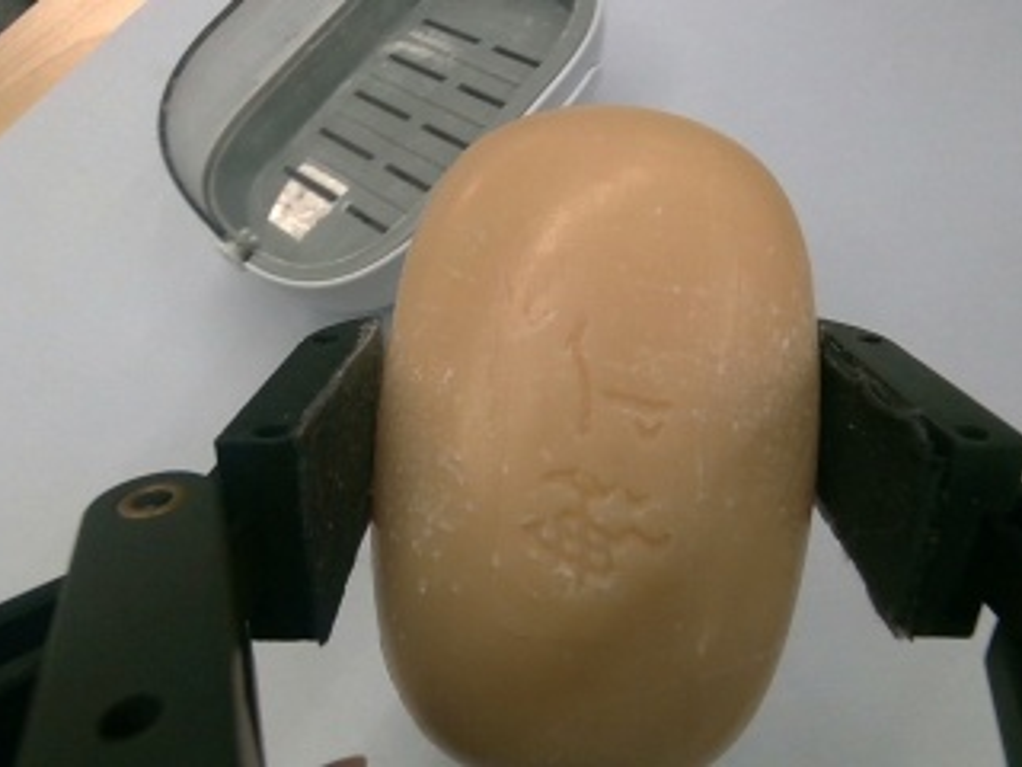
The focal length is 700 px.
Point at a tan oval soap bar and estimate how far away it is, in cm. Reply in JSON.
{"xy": [598, 420], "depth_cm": 7.7}
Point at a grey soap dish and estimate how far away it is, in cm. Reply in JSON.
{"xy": [333, 97], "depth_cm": 21.5}
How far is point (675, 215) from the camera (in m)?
0.084
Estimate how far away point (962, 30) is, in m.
0.237
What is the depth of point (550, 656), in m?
0.076
